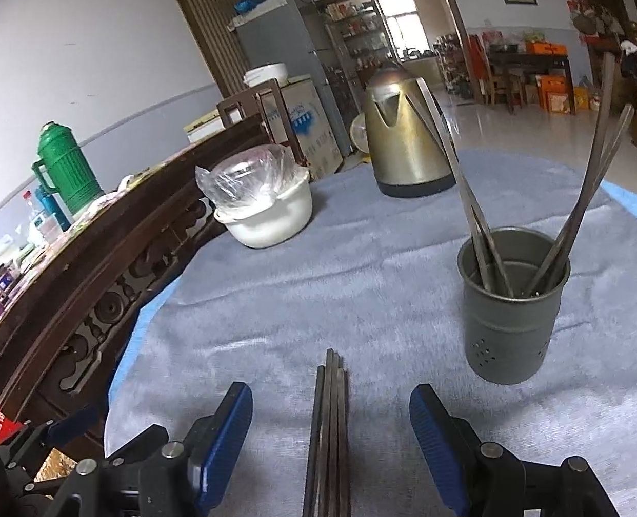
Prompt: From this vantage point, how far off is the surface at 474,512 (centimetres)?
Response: I'd estimate 5.4 centimetres.

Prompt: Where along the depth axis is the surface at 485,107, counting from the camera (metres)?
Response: It's about 3.219 metres away.

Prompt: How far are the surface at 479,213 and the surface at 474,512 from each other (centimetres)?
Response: Estimated: 19.9 centimetres.

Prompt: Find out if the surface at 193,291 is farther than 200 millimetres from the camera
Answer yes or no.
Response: yes

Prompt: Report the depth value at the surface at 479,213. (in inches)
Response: Roughly 8.2 inches.

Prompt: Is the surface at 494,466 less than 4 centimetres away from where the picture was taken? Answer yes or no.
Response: no

